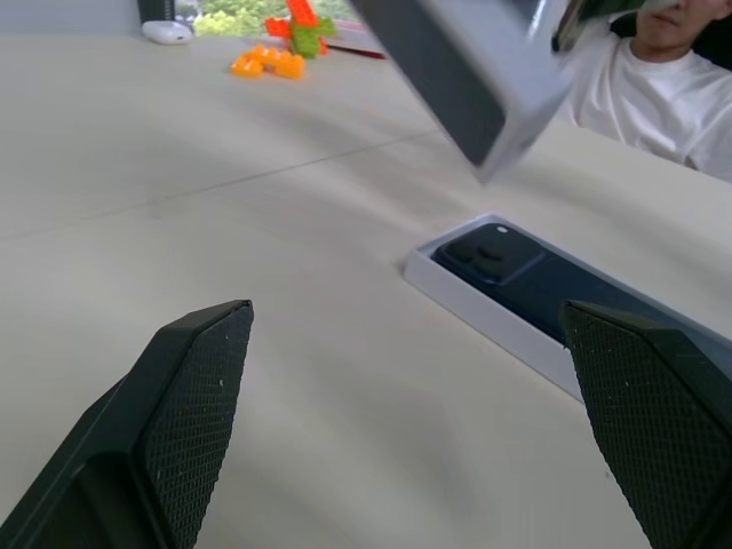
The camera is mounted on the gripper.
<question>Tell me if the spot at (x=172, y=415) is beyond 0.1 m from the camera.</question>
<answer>nope</answer>
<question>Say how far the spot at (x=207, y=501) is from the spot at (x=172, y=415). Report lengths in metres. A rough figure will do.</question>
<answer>The spot at (x=207, y=501) and the spot at (x=172, y=415) sit about 0.02 m from each other.</answer>
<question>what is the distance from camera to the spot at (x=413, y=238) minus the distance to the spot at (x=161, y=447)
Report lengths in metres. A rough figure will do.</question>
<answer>The spot at (x=413, y=238) is more remote from the camera than the spot at (x=161, y=447) by 0.24 m.</answer>
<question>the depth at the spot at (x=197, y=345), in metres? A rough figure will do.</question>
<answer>The camera's distance to the spot at (x=197, y=345) comes out to 0.07 m.</answer>
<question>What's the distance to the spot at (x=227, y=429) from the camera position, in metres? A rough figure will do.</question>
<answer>In this image, the depth of the spot at (x=227, y=429) is roughly 0.08 m.</answer>
